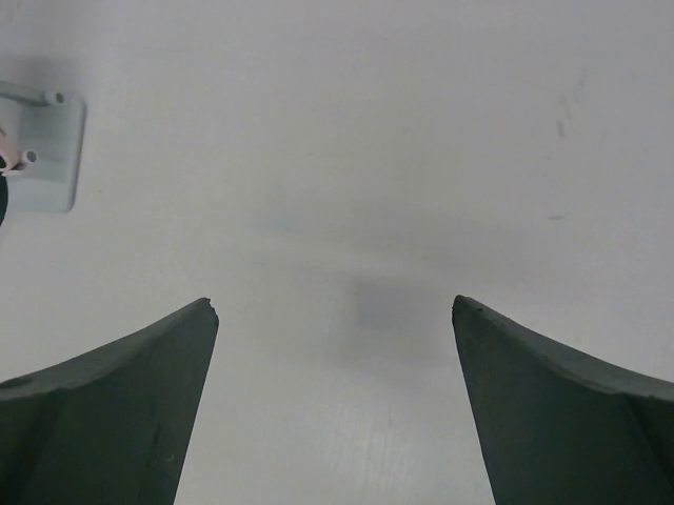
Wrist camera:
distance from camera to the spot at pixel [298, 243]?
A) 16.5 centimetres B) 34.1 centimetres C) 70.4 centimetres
B
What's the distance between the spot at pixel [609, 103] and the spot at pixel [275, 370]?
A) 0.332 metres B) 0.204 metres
A
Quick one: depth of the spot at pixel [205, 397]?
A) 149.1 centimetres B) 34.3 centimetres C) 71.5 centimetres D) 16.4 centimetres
B
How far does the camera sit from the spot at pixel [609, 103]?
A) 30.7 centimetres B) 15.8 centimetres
A
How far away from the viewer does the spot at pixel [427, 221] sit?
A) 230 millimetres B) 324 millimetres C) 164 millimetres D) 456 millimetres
B
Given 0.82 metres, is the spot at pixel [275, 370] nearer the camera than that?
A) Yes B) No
A
